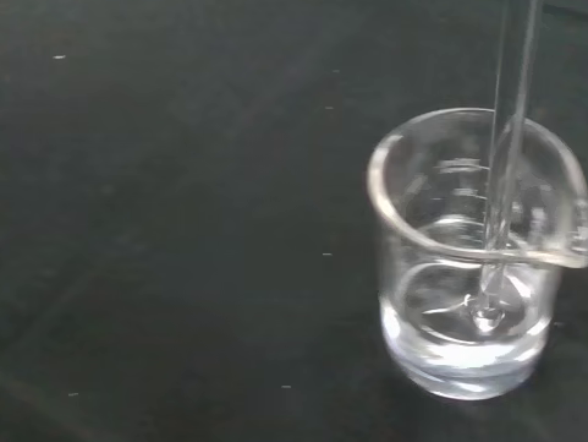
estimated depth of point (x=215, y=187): 0.388 meters
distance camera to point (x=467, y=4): 0.464 meters
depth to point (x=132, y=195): 0.391 meters
